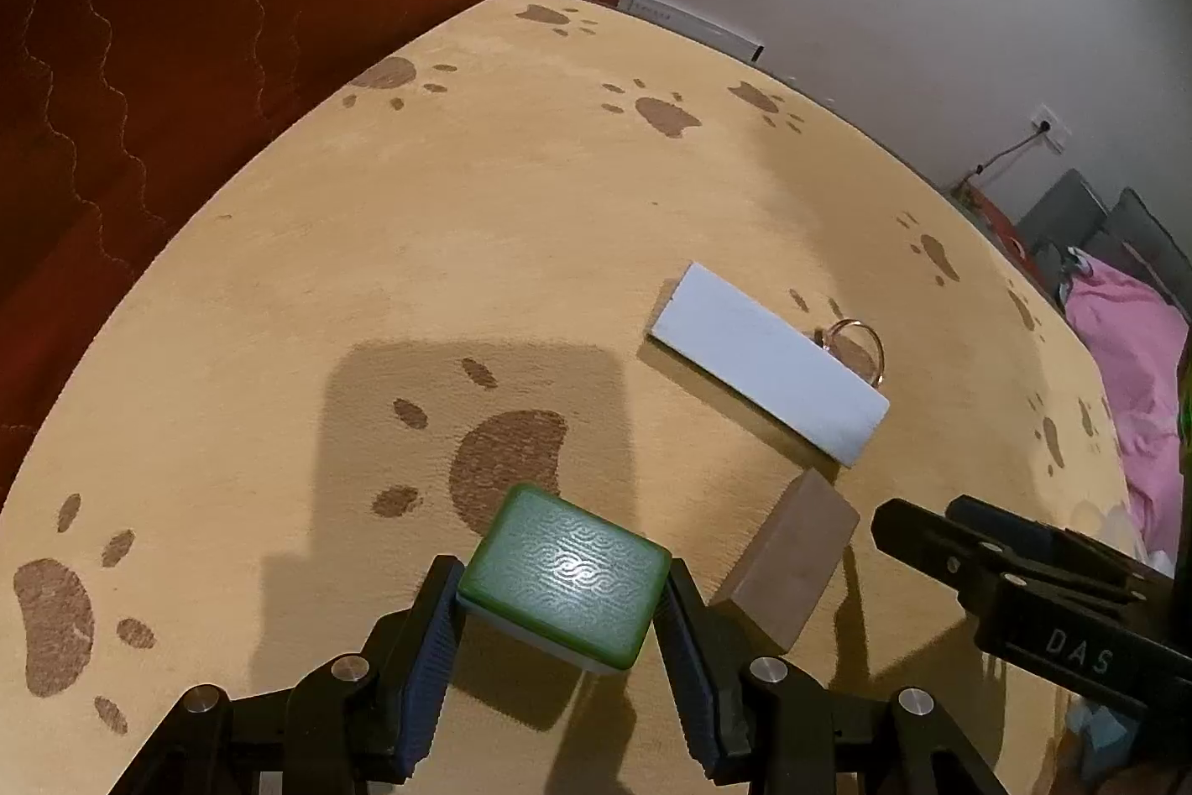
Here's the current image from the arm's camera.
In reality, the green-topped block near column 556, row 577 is 0.04 meters wide.
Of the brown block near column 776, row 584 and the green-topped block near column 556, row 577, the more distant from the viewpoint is the brown block.
